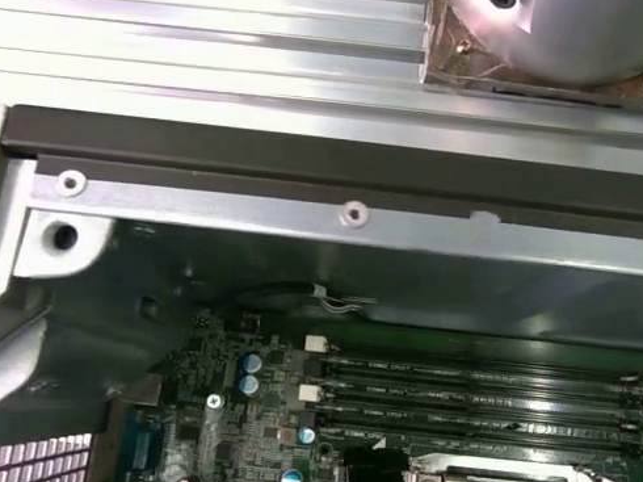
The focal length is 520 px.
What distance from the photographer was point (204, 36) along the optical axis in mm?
312

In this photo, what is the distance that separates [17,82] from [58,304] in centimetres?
23.7

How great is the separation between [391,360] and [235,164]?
0.525ft

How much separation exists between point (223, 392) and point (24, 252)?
0.15 m

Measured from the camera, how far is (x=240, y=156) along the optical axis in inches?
3.74

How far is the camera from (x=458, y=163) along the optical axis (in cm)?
9.5

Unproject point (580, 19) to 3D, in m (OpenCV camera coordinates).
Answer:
(0.127, -0.108, 0.253)

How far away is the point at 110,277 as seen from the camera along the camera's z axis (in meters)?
0.12

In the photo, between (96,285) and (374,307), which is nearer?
(96,285)

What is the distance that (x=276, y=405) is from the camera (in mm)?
228

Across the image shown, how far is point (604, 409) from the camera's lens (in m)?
0.22

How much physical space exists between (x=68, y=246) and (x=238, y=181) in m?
0.03

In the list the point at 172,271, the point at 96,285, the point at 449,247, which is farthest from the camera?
the point at 172,271

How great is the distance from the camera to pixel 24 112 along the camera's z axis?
0.319 ft

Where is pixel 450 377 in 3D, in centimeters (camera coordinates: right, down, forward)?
(5.9, 6.2, 22.9)

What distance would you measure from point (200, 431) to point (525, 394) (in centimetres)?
14.6

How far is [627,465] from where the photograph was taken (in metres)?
0.22

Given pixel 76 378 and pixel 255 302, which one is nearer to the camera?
pixel 76 378

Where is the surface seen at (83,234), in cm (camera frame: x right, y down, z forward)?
(-4.2, -0.1, 9.4)

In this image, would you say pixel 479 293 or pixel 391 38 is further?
pixel 391 38

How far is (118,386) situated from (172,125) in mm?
105

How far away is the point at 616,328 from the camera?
0.642 feet

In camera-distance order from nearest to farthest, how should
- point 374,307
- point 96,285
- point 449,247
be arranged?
point 449,247
point 96,285
point 374,307
